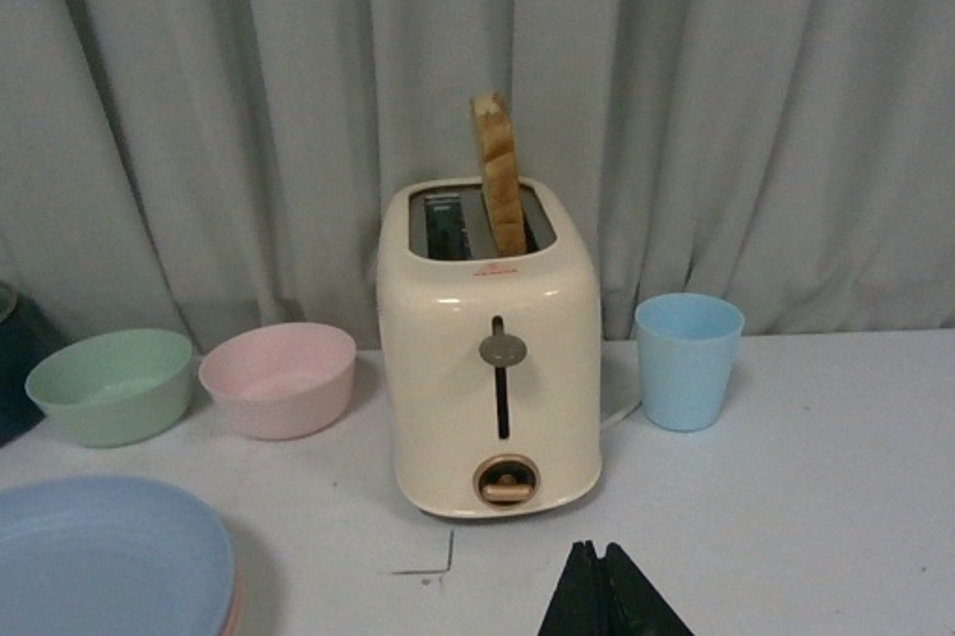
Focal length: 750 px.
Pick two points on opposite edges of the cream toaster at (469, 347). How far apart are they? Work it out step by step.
Physical size ≈ 12.2 cm
Endpoints: (384, 349), (599, 346)
Apparent size = sqrt((599 - 384)^2 + (349 - 346)^2) = 215 px
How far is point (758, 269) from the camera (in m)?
0.635
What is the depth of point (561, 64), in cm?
51.2
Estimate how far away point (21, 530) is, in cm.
45.8
